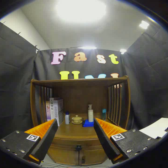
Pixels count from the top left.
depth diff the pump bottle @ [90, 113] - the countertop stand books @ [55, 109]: 0.091 meters.
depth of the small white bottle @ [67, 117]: 0.545 meters.
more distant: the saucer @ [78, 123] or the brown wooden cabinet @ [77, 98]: The brown wooden cabinet.
